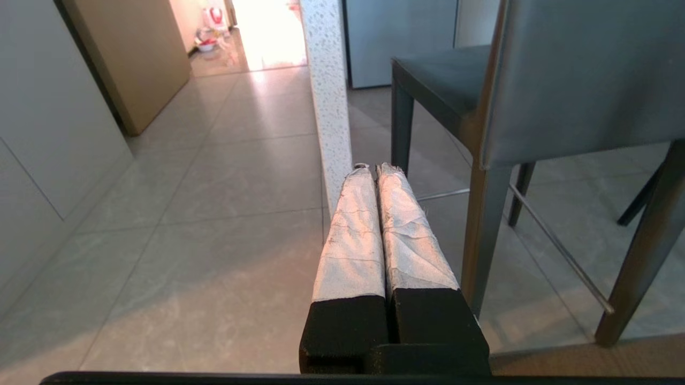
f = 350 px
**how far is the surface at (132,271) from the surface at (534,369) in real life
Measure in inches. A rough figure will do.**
46

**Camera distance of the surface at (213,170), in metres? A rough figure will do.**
1.60

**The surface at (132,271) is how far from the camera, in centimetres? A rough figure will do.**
113

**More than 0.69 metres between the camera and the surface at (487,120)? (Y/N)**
N

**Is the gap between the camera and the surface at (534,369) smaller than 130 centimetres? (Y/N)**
Y

